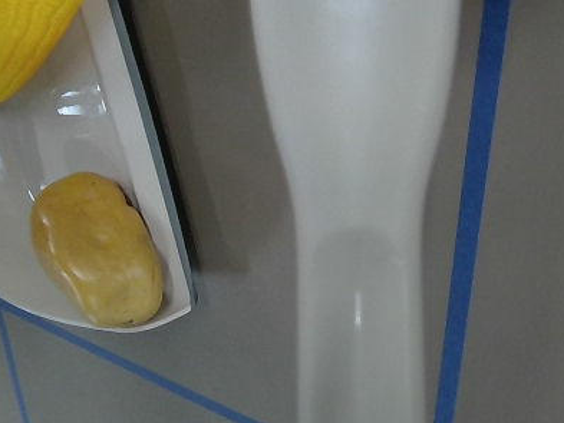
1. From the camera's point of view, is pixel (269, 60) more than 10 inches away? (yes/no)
no
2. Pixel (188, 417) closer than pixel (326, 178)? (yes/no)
no
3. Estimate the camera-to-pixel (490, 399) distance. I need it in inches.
12.4 inches
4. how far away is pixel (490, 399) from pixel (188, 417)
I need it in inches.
9.0 inches
